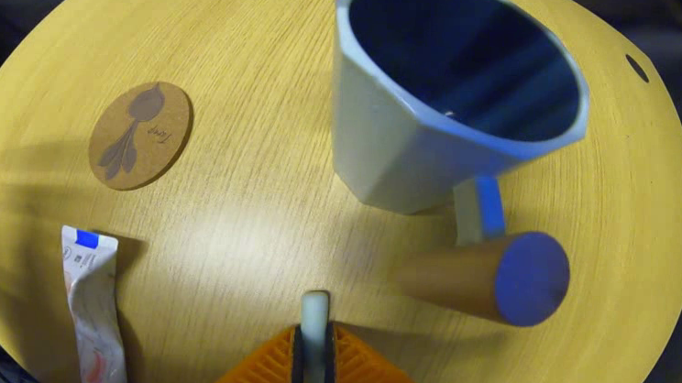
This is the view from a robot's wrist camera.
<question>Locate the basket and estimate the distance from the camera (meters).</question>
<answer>No basket in view, so I can't say.</answer>
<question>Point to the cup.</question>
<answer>405,136</answer>
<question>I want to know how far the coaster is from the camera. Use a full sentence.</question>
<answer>The camera is separated from the coaster by 0.154 m.</answer>
